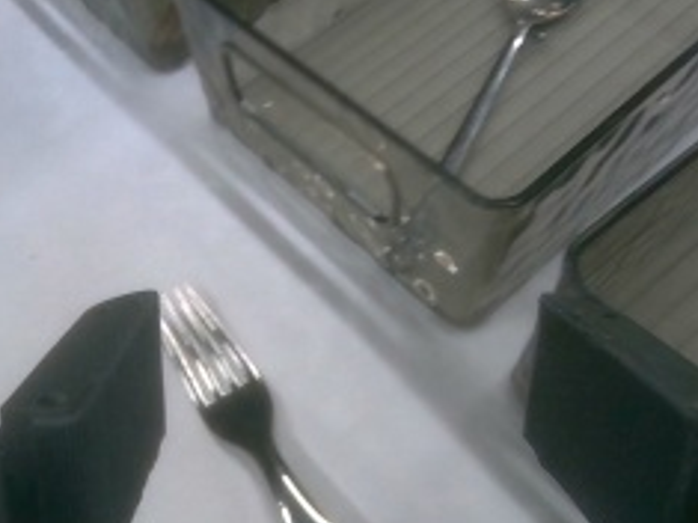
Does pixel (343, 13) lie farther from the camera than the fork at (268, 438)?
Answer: Yes
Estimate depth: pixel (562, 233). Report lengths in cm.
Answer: Approximately 22.3 cm
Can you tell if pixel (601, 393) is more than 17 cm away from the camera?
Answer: No
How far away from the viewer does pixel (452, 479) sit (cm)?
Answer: Approximately 20.3 cm
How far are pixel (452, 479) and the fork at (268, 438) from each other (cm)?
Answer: Approximately 6.0 cm
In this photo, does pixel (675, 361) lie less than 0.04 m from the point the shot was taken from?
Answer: No
